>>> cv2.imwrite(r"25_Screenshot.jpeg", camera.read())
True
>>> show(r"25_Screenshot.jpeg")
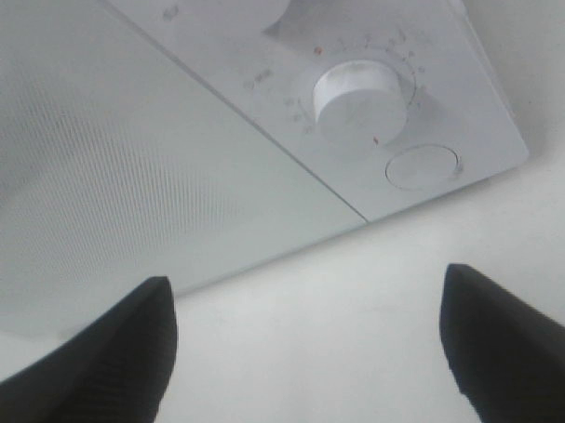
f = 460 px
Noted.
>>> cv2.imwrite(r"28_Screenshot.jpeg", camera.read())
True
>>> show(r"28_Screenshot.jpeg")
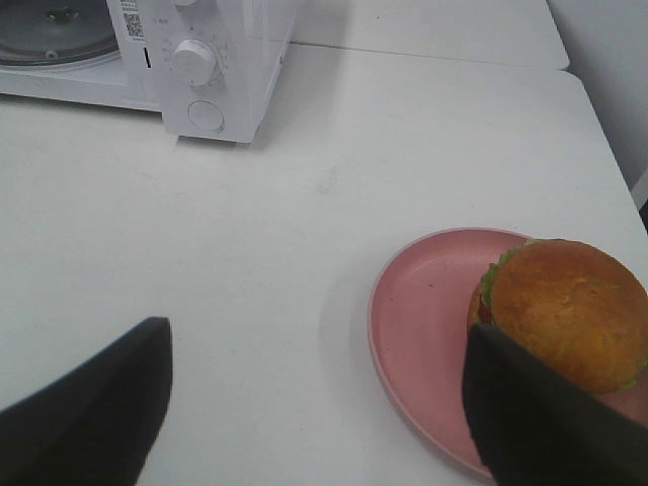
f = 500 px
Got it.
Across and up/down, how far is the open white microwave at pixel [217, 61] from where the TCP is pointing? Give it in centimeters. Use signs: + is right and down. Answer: [-8.8, -4.6]
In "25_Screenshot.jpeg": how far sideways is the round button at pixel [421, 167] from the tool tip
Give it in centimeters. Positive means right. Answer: 6.3
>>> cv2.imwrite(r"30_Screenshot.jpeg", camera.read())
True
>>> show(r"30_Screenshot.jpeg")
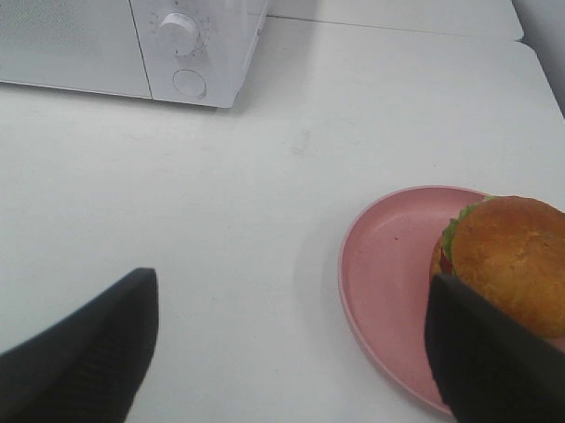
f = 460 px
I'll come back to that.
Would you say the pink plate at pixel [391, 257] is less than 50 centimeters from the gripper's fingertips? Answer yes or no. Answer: yes
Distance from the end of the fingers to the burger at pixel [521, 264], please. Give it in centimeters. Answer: 23.1
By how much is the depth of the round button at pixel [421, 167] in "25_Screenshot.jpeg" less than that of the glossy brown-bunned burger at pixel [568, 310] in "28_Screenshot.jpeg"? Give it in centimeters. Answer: 7.0
